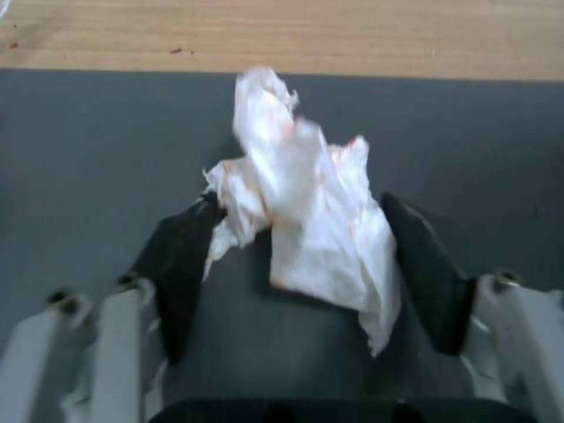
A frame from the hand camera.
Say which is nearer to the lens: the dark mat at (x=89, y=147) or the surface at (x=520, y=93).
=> the dark mat at (x=89, y=147)
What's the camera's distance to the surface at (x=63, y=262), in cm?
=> 11.4 centimeters
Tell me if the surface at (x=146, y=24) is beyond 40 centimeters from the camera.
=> no
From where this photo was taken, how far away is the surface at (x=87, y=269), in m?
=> 0.113 meters
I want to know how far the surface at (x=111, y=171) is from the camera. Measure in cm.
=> 13.6 centimeters
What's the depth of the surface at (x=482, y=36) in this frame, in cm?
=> 22.0 centimeters
